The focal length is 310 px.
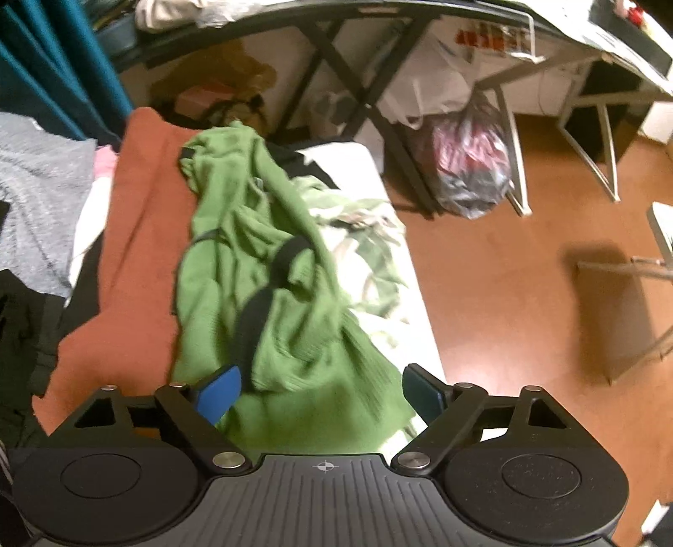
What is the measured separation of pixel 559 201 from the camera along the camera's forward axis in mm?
934

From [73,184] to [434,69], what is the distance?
0.828 metres

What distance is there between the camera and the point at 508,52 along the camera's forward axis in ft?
1.297

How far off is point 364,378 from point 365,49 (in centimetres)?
99.1

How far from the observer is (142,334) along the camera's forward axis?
23.2 centimetres

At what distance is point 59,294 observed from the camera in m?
0.232

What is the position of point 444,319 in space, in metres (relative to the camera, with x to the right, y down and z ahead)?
(0.321, 0.067, 0.782)

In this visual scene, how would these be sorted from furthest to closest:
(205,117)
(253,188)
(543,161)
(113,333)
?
(543,161), (205,117), (253,188), (113,333)

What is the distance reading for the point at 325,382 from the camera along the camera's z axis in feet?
0.627

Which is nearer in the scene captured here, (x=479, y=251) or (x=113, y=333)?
(x=113, y=333)

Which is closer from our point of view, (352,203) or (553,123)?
(352,203)

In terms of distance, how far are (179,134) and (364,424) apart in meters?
0.375

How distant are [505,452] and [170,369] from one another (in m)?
0.238

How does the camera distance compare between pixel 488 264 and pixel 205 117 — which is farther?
pixel 488 264

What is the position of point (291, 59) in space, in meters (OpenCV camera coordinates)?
(-0.093, -0.722, 0.775)

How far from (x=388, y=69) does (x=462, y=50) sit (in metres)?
0.514

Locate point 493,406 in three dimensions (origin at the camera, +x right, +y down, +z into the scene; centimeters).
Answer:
(4.9, 3.2, 7.7)

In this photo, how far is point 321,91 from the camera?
2.807 feet

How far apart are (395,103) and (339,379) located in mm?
765

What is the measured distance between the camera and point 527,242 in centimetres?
86.4

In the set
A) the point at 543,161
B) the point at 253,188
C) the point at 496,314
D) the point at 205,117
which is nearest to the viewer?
the point at 253,188

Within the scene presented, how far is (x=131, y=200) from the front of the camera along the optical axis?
0.272 metres

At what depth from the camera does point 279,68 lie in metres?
0.792
